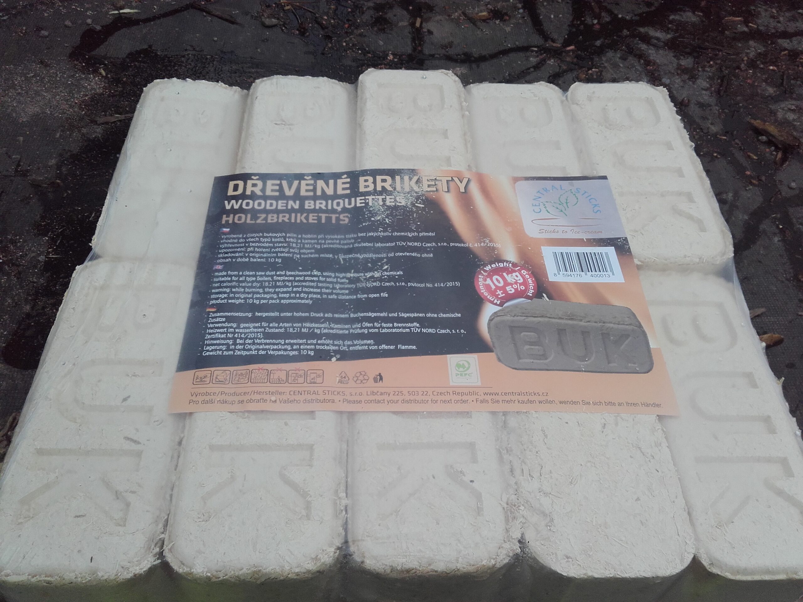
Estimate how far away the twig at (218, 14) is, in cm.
65.0
